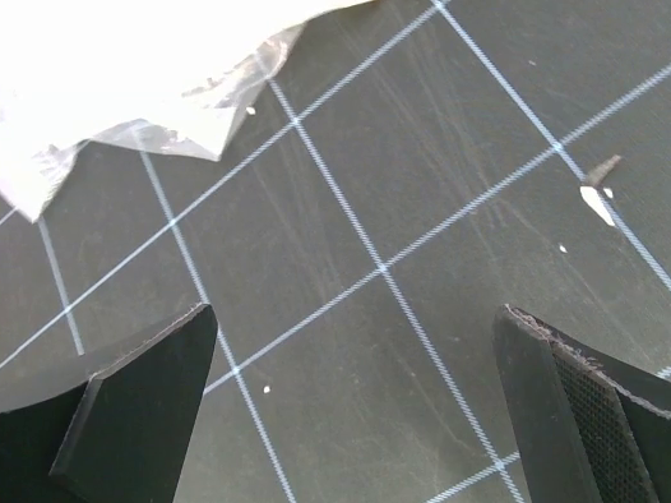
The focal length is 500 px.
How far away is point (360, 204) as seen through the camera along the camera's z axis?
27.3 centimetres

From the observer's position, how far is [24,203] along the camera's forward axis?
38.8 cm

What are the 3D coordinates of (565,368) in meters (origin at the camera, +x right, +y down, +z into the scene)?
(0.047, 0.024, 0.098)

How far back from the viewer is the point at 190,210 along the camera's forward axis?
0.323 metres

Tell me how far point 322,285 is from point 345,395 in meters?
0.059

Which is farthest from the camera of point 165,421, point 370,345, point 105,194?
point 105,194

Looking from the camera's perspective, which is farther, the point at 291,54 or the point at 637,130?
the point at 291,54

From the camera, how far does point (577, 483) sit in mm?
91

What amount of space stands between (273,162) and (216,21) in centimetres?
10.6

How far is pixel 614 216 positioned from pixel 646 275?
0.029 metres

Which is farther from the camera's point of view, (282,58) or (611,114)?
(282,58)

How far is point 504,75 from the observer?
9.93 inches

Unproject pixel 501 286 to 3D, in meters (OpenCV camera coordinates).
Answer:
(0.079, 0.017, 0.232)

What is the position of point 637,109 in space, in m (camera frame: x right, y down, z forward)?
(0.138, -0.065, 0.222)

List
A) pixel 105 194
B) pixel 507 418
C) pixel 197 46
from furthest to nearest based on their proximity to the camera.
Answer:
pixel 105 194 > pixel 197 46 > pixel 507 418

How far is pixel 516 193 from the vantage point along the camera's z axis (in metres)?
0.238

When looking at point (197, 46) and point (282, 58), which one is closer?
point (282, 58)

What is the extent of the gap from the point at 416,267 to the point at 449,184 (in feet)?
0.150

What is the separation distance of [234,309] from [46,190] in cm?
19.5

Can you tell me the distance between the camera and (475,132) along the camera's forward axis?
0.253 m

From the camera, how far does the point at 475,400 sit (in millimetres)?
227

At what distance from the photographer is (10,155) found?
0.399 metres

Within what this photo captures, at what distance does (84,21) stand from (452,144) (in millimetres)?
293
